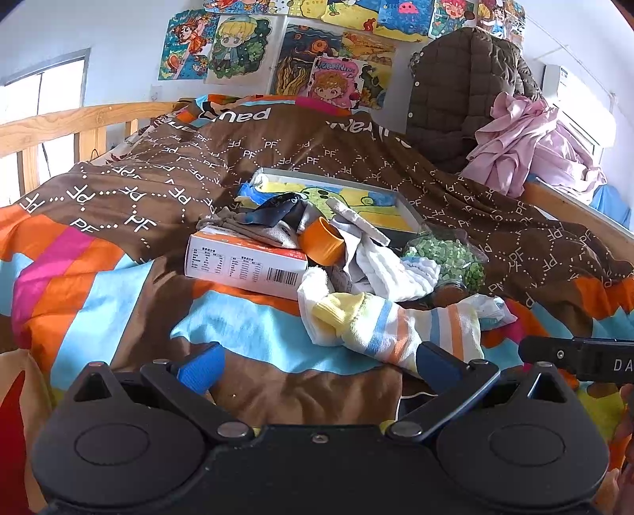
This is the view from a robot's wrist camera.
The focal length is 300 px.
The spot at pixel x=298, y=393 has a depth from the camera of 21.1 cm.
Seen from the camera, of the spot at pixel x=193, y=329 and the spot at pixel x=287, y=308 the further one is the spot at pixel x=287, y=308.
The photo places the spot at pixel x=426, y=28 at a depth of 99.2 cm.
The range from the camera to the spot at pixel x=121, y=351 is 19.3 cm.
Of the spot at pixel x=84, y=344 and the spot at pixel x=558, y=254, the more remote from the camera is the spot at pixel x=558, y=254.
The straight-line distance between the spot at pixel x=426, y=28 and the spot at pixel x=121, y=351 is 162.1 cm.
